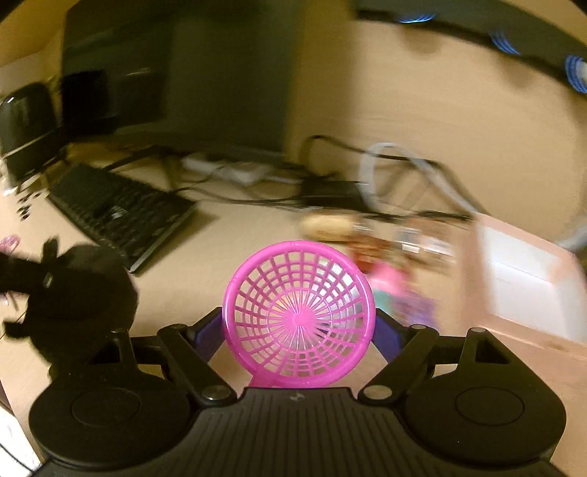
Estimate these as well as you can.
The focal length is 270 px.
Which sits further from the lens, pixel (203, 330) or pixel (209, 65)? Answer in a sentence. Pixel (209, 65) is further.
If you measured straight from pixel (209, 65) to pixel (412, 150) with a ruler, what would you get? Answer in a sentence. It's about 0.291 meters.
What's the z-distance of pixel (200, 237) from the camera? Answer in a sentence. It's roughly 0.324 meters from the lens.
